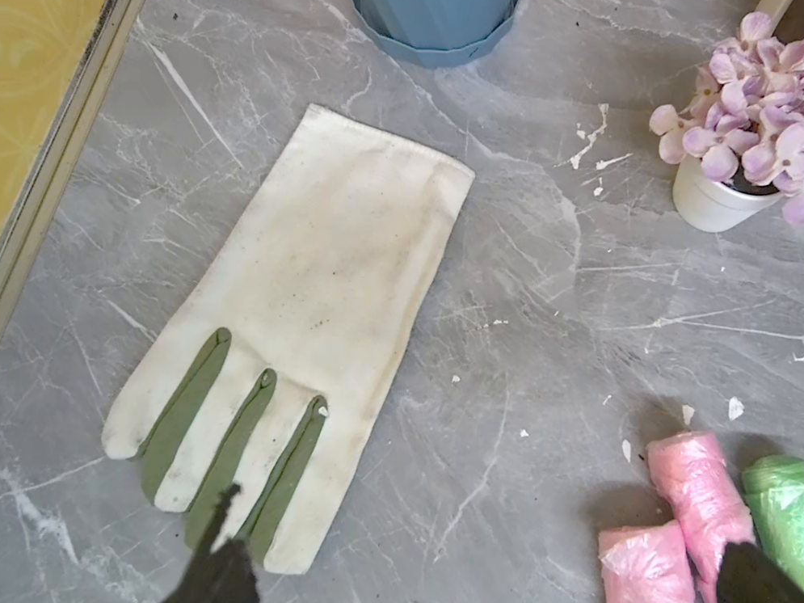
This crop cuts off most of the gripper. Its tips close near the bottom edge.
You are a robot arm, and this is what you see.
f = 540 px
Question: sideways move needed to align with the green roll at (784, 493), in inches? A rough figure will do. Answer in JSON. Count right as positive.
Answer: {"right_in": 6}

Question: Estimate how far from the lens the green roll at (784, 493) is. Measure in inches. A rough figure will do. Answer in JSON.
Answer: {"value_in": 11}

